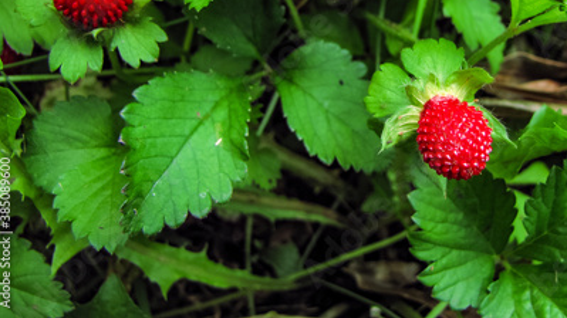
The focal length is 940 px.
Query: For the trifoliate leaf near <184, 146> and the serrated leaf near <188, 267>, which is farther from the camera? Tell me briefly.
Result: Looks like the serrated leaf.
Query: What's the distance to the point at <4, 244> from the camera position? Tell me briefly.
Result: Around 142 millimetres.
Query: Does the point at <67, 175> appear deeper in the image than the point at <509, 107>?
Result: Nope
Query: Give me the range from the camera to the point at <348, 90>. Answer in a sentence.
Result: It's 146 millimetres away.
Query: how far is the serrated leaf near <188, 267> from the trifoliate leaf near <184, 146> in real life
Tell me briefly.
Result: Roughly 32 millimetres in a straight line.
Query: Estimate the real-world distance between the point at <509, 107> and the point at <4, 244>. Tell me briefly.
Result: roughly 85 millimetres
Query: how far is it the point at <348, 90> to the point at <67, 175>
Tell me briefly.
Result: Somewhere around 44 millimetres.
